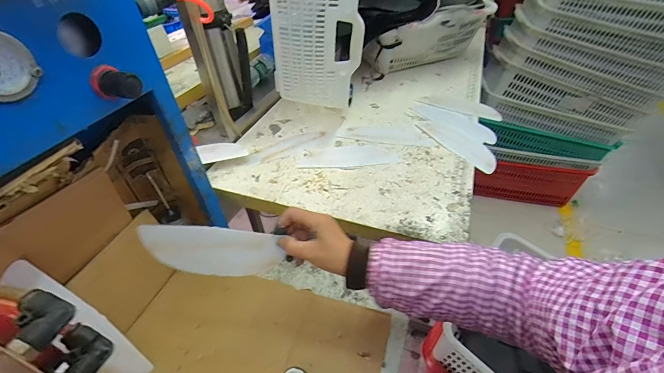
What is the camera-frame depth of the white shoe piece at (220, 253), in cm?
45.6
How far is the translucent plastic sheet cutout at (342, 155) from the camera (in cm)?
70.9
